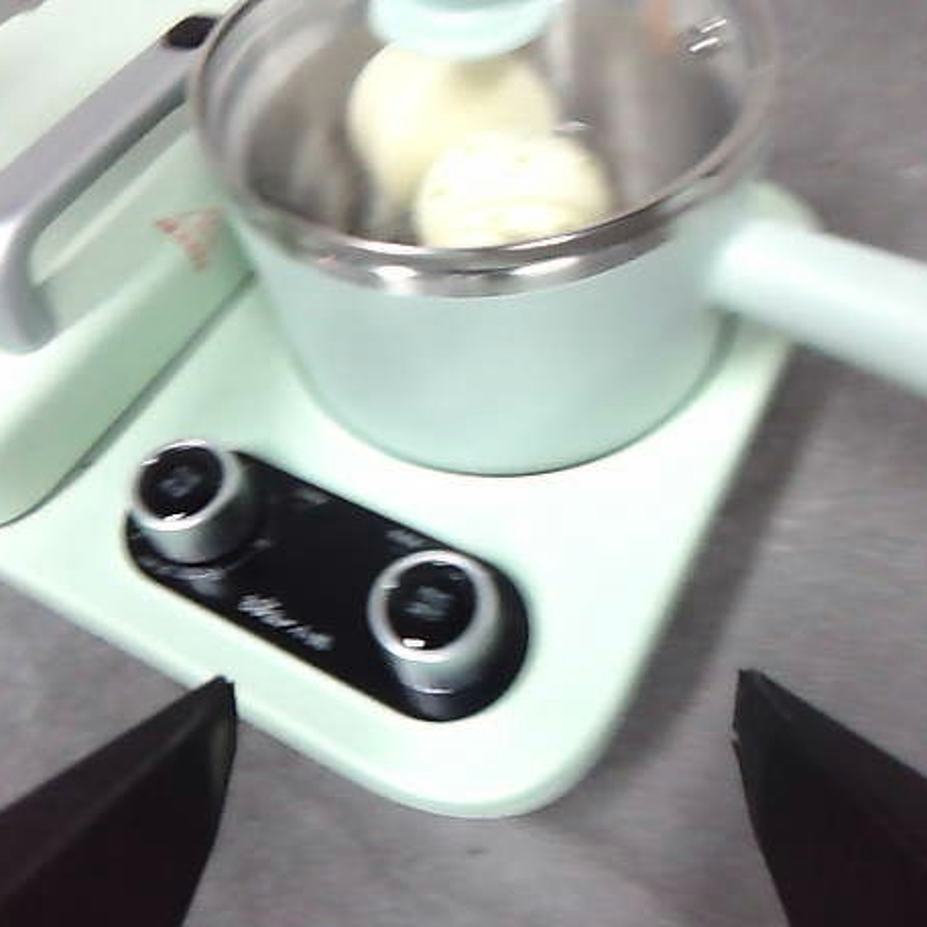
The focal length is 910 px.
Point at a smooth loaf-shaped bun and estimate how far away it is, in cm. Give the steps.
Pixel: (503, 188)
Opposite edges: (417, 202), (603, 169)
Size in pixels = √((603 - 417)² + (202 - 169)²) = 189 px
True size ≈ 5.6 cm
Distance = focal length · true size / size in pixels = 910 · 5.6 / 189 = 27.0 cm
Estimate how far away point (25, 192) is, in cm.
27.0
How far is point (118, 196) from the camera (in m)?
0.31
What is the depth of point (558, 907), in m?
0.27
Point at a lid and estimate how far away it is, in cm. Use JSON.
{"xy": [427, 147], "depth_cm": 28.4}
